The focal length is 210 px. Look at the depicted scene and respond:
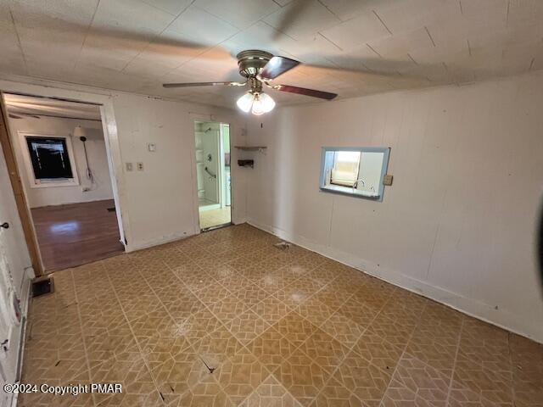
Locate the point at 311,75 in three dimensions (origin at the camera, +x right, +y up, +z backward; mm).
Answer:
(357, 1132, -1849)

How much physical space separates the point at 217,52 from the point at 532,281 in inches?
122

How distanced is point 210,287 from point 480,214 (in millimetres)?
2741

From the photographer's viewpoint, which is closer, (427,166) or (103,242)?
(427,166)

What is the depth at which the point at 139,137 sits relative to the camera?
2.94 meters

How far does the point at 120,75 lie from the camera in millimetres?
2061

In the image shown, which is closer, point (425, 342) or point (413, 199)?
point (425, 342)

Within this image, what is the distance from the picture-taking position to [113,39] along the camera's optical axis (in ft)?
4.33

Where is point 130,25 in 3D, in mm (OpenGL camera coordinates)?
(-780, 987, -1152)

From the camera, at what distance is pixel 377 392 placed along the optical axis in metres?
1.34

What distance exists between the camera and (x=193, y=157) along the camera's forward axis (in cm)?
350

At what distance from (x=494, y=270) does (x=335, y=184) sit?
6.02 feet

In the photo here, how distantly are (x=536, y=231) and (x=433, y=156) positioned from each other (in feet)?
3.20

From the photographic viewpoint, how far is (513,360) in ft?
5.17

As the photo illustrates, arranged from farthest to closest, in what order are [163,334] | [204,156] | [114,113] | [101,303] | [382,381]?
[204,156]
[114,113]
[101,303]
[163,334]
[382,381]

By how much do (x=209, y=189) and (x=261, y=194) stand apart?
2.54 meters

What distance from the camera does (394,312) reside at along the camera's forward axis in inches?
79.7

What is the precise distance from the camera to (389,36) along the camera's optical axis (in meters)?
1.17

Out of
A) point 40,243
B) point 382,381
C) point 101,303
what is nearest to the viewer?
point 382,381

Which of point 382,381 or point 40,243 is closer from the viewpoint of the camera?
point 382,381

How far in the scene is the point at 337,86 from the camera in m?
2.13

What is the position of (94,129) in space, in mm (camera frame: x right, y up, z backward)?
(-4764, 1999, -5617)

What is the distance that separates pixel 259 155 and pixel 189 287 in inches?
99.2
